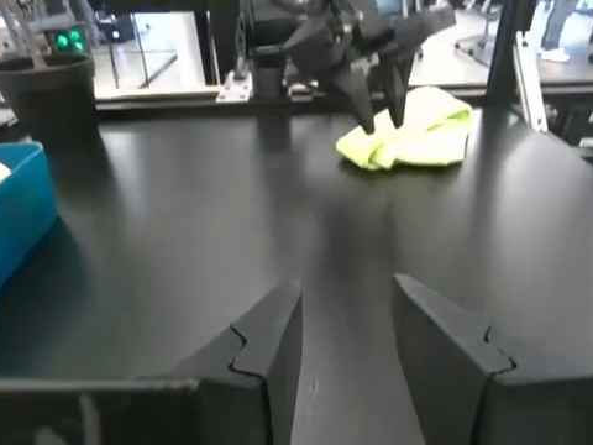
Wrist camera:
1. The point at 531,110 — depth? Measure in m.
The depth is 0.534 meters.
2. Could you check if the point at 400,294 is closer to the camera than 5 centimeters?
no
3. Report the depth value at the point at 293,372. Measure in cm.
I'd estimate 8.8 centimeters.
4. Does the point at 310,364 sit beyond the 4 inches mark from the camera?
yes
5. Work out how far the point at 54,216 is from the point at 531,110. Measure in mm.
About 589 millimeters apart.
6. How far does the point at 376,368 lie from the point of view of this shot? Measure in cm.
22.5 centimeters from the camera.
